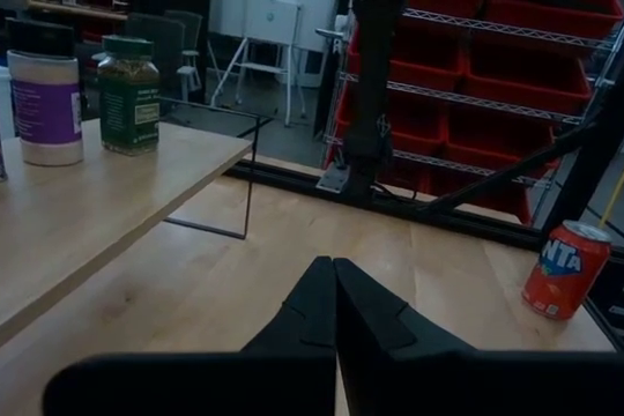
From the camera's viewpoint, the closer of the red can and the purple-labelled jar is the purple-labelled jar.
The span of the red can along its longest direction is 14 centimeters.
